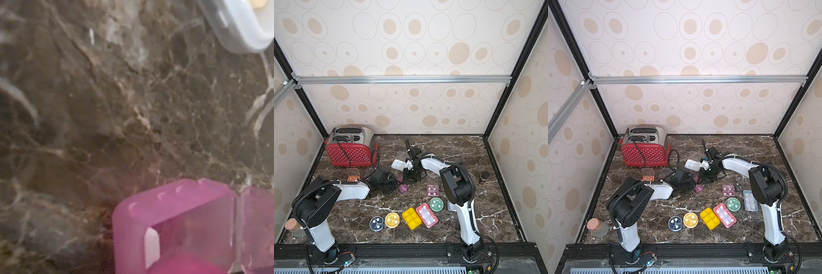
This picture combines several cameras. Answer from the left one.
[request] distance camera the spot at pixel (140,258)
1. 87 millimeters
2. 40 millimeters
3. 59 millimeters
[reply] 1.
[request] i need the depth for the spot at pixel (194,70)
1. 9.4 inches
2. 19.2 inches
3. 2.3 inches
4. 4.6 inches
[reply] 4.
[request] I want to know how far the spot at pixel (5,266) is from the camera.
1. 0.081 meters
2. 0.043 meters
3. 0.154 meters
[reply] 1.
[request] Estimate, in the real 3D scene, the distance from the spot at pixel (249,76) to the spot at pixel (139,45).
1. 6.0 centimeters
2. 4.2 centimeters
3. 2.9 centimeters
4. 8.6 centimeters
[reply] 1.
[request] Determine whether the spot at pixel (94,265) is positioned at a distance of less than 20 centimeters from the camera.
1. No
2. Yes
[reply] 2.
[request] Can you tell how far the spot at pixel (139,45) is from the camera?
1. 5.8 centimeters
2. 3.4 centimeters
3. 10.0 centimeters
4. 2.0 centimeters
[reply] 3.
